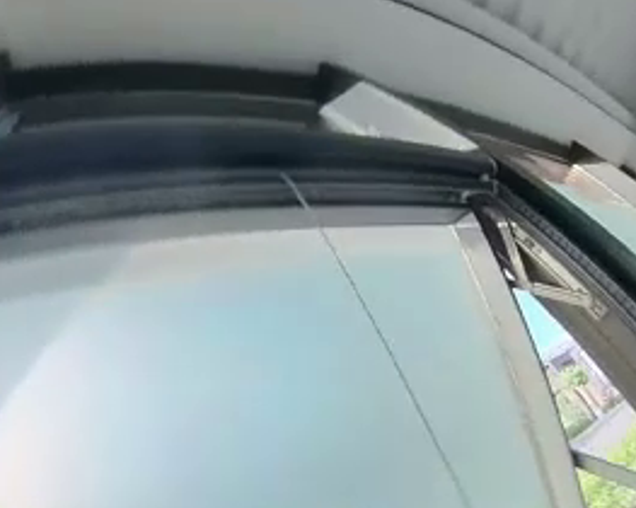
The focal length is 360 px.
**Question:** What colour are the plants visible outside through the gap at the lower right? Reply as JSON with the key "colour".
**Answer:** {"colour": "green"}

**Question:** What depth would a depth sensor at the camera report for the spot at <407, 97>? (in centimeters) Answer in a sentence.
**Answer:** It's about 138.2 cm away.

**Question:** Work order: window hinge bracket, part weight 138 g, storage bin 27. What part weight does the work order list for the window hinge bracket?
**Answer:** The work order lists a part weight of 138 g.

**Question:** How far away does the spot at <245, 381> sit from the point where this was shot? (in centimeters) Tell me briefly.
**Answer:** Somewhere near 37.9 cm.

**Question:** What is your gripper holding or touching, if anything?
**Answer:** No gripper can be seen in this view, so I can't see it holding or touching anything.

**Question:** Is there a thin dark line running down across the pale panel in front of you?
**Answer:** Yes, there is.

